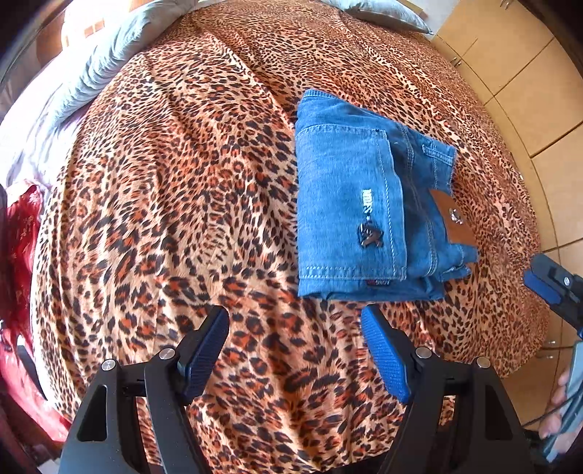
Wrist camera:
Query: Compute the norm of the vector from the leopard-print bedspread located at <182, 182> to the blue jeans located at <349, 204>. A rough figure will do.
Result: ~169 mm
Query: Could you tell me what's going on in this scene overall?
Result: A folded piece of blue denim clothing lies on a large patterned cover, seen from above. Two gripper fingers reach in from the bottom of the view, with red fabric at the left edge and tan padded-looking panels on the right. Part of a person's hand shows at the right edge.
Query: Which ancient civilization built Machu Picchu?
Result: The Inca
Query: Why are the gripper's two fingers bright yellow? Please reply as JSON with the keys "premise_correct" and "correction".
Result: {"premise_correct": false, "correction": "The gripper's two fingers are black, not yellow."}
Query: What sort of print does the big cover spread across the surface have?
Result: Leopard-print spots
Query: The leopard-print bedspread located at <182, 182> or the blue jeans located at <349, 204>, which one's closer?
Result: The blue jeans is closer to the camera.
